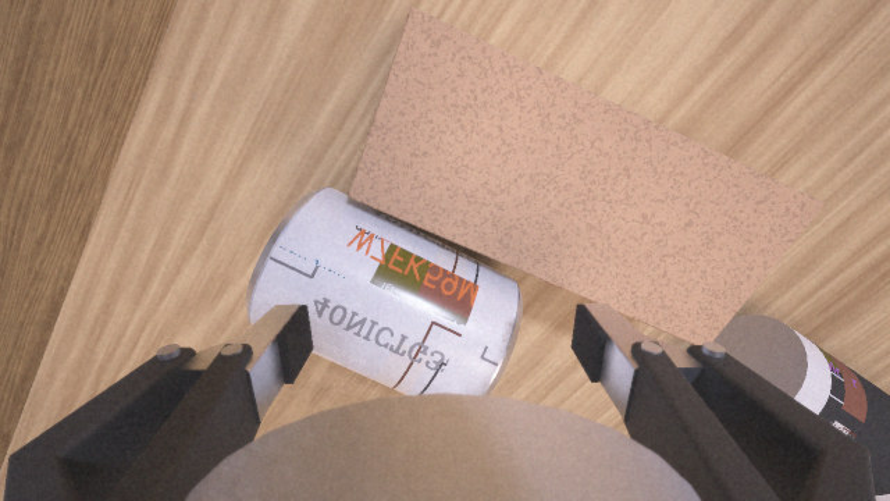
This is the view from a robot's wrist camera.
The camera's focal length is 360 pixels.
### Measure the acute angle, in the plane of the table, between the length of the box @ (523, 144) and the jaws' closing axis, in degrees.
23 degrees

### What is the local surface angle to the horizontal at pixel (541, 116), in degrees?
0 degrees

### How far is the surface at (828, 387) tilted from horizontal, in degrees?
35 degrees

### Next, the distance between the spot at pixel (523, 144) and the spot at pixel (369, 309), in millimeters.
89 mm

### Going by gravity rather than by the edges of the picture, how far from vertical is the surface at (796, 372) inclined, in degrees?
0 degrees

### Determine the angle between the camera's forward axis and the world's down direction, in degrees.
20 degrees

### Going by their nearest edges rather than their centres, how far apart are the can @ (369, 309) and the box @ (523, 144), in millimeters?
4 mm

